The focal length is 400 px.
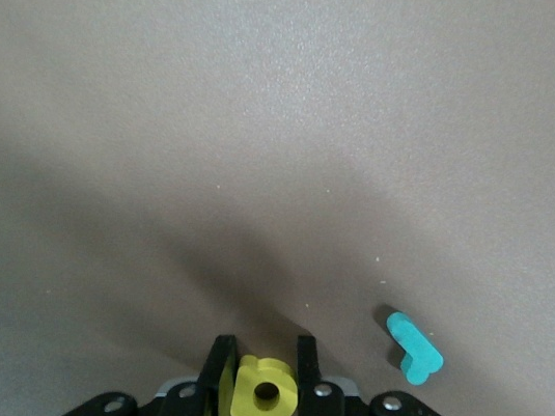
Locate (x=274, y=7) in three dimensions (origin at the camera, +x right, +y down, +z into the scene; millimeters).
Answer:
(-1, -69, 138)

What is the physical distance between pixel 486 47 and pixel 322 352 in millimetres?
126

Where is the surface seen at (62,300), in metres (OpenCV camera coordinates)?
(-0.082, 0.035, 0.156)

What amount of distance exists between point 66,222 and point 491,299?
0.163m

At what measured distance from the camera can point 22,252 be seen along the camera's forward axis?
0.154 metres

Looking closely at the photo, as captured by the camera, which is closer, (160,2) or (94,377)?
(160,2)

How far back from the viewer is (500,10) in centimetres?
13.5

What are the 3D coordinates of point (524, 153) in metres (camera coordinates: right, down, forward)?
(0.089, -0.020, 0.142)

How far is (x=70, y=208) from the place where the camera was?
0.151m

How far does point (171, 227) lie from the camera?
150 millimetres

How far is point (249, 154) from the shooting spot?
0.145 m

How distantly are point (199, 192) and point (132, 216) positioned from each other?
27 mm

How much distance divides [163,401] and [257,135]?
0.296 ft

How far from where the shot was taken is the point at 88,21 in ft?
0.462

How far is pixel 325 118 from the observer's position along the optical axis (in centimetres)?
14.3

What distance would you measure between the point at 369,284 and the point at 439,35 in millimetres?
92

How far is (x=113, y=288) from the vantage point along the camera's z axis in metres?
0.154

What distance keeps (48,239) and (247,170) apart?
0.261 feet

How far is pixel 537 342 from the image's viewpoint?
15.2 centimetres
